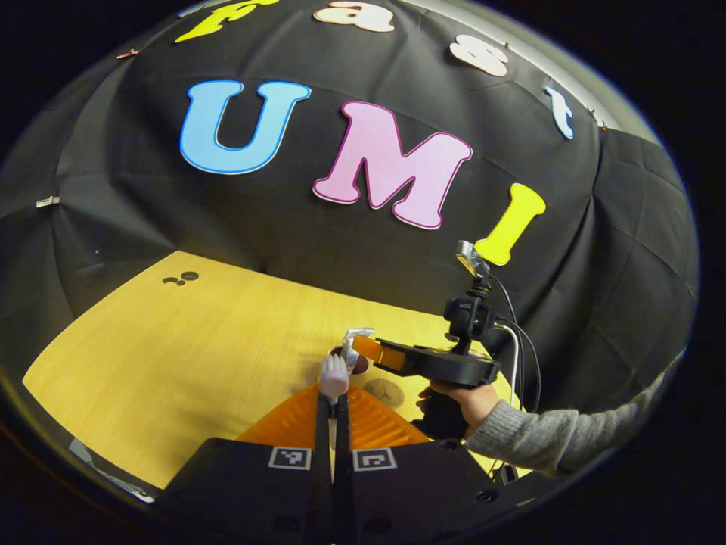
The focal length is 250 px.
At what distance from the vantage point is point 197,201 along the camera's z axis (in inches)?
21.13

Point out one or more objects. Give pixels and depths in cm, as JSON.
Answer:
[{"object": "toothbrush", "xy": [333, 374], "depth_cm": 11.5}]

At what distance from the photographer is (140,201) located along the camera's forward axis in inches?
18.30

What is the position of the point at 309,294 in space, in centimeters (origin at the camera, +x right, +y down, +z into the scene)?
(-16.0, 7.7, 71.4)

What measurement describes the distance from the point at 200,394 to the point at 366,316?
517mm

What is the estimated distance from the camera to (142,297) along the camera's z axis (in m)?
0.397

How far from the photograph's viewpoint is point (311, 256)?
2.253 ft

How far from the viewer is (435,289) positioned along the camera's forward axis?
0.785 meters

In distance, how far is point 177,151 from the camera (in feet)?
1.400

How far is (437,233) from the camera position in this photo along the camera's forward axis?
672mm

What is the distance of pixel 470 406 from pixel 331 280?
1.937 ft

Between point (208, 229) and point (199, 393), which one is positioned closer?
point (199, 393)

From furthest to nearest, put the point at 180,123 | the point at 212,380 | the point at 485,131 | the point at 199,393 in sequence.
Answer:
the point at 485,131
the point at 180,123
the point at 212,380
the point at 199,393

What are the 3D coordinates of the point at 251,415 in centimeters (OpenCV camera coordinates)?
(-17.1, 26.0, 29.4)

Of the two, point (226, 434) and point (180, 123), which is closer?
point (226, 434)

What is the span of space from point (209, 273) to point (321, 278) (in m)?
0.348

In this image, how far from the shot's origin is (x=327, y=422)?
0.088 metres

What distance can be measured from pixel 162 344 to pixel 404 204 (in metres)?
0.676
